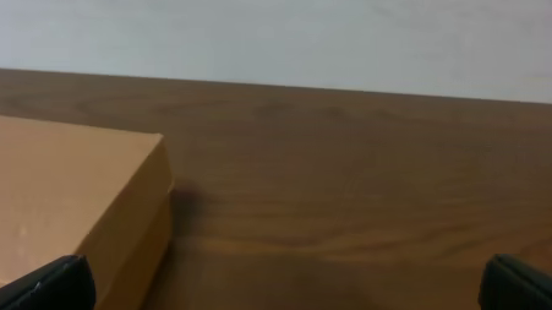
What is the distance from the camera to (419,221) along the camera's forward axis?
1.216 ft

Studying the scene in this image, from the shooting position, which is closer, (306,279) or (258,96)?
(306,279)

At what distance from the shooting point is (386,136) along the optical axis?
0.50 meters

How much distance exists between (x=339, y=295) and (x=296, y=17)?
1.324 ft

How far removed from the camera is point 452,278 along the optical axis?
31.5 centimetres

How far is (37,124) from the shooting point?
27.7 cm

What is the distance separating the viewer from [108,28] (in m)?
0.57

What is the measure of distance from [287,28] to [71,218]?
0.45 m

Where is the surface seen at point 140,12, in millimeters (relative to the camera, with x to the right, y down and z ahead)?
(-194, -203, 561)

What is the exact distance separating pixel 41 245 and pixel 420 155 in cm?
40.1

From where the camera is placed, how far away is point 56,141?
0.860 feet

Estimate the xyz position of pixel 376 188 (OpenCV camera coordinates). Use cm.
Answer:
(10.3, 3.4, 40.9)

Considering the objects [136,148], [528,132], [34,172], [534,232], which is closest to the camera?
[34,172]

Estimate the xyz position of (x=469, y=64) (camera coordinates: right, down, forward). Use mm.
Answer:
(297, -139, 599)

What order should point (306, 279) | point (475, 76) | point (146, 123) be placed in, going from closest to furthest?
point (306, 279)
point (146, 123)
point (475, 76)

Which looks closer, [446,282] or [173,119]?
[446,282]

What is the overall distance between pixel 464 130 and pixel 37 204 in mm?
504

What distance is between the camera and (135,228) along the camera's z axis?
0.25m

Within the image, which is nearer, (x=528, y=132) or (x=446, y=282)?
(x=446, y=282)

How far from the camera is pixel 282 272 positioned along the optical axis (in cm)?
31.0

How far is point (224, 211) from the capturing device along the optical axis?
1.194ft

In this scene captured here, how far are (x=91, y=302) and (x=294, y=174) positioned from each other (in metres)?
0.33

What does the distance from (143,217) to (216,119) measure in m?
0.26
